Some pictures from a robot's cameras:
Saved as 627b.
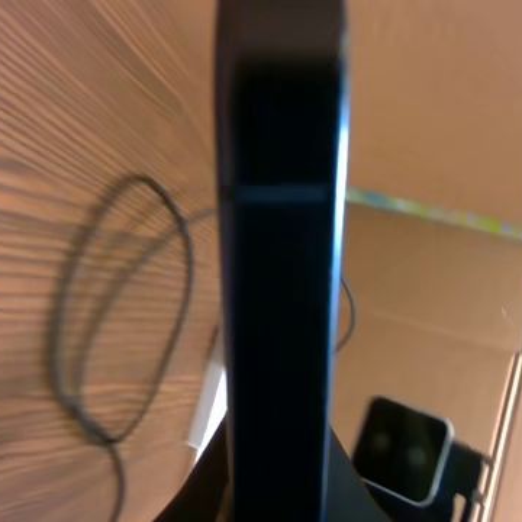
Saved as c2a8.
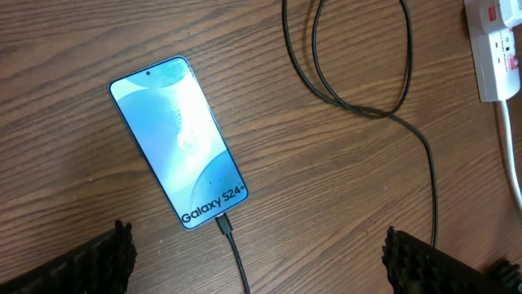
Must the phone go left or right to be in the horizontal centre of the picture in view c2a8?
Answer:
Right
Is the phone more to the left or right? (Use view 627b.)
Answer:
Right
